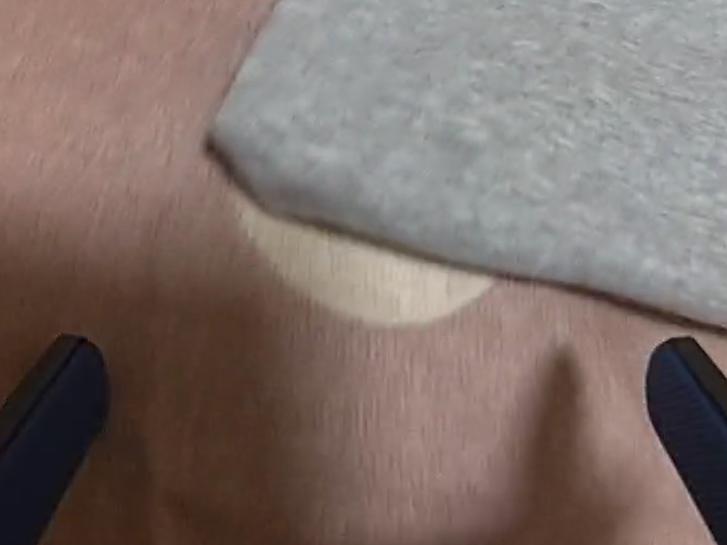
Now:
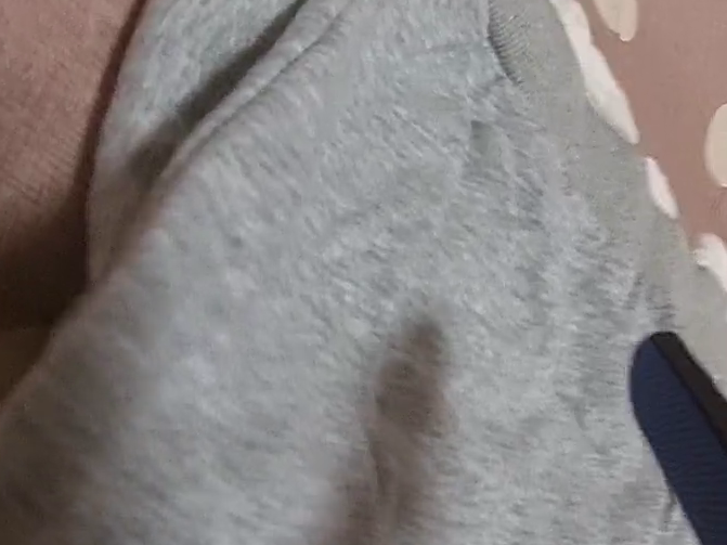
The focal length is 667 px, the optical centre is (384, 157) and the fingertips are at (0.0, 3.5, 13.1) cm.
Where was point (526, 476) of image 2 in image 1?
out of view
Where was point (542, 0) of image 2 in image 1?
out of view
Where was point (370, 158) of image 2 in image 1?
out of view
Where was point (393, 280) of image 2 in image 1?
out of view
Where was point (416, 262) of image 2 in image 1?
out of view
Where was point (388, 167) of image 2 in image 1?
out of view
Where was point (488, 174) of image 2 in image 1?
out of view
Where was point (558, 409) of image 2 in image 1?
out of view
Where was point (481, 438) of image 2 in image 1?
[683, 52]
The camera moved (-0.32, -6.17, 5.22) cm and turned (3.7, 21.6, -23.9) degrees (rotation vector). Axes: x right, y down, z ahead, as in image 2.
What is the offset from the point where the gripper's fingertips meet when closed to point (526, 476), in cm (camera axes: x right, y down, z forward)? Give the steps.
In image 1: out of view, so can't triangulate
Depth ≈ 15.2 cm
Right of the camera ≈ 3.6 cm
Down from the camera ≈ 8.0 cm
Offset = (right, down, depth) − fingertips = (3.6, 8.0, 15.2) − (0.0, 3.5, 13.1) = (3.6, 4.5, 2.1) cm
Between the fingers? no
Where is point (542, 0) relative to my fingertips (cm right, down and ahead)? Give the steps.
In image 1: out of view, so can't triangulate
Depth ≈ 21.4 cm
Right of the camera ≈ 5.3 cm
Down from the camera ≈ -5.3 cm
Offset = (right, down, depth) − fingertips = (5.3, -5.3, 21.4) − (0.0, 3.5, 13.1) = (5.3, -8.8, 8.3) cm
Between the fingers? no
